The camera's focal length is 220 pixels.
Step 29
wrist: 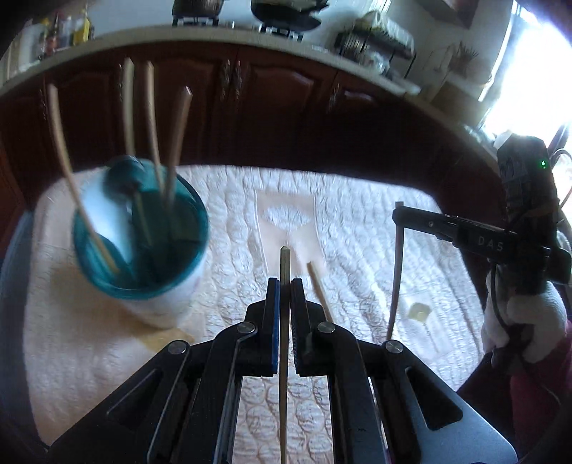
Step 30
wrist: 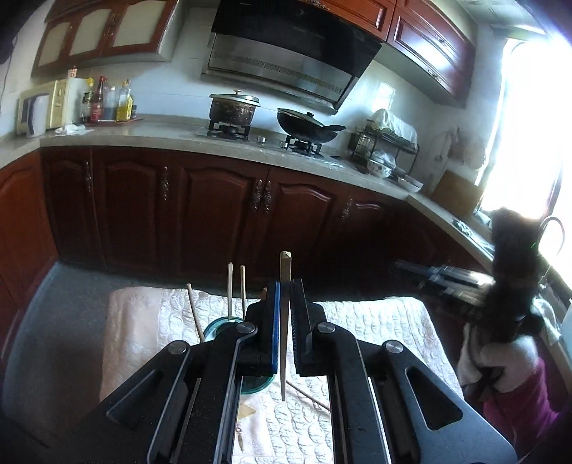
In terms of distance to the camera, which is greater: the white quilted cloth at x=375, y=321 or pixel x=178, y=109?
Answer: pixel x=178, y=109
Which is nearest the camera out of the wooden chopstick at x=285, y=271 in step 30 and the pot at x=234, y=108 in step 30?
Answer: the wooden chopstick
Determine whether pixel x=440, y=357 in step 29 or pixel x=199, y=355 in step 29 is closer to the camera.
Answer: pixel x=199, y=355 in step 29
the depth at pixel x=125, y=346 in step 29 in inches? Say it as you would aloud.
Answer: seven inches
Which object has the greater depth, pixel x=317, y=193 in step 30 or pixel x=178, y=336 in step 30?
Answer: pixel x=317, y=193 in step 30
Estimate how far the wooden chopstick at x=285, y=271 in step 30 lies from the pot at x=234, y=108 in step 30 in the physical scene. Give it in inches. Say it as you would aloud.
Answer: thirty-seven inches
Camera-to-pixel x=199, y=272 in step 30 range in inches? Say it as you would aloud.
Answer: forty-two inches
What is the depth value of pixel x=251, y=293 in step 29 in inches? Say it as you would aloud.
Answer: ten inches
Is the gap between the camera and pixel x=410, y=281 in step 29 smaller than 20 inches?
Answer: yes
